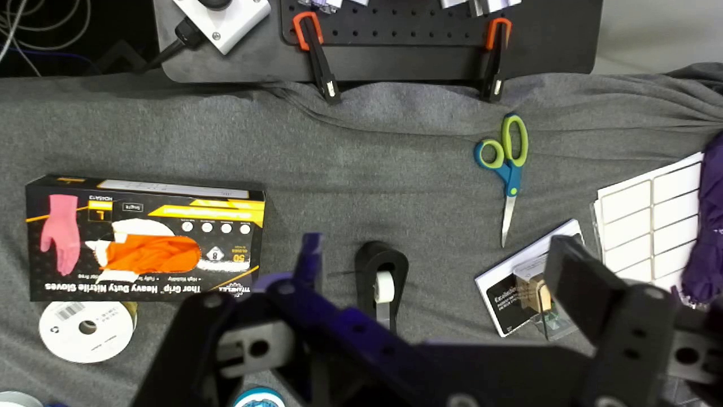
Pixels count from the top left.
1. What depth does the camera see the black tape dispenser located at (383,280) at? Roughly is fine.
About 57 cm
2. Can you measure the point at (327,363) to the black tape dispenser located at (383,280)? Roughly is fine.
About 48 cm
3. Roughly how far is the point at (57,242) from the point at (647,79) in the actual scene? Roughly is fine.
About 84 cm
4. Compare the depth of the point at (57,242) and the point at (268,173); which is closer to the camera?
The point at (57,242)
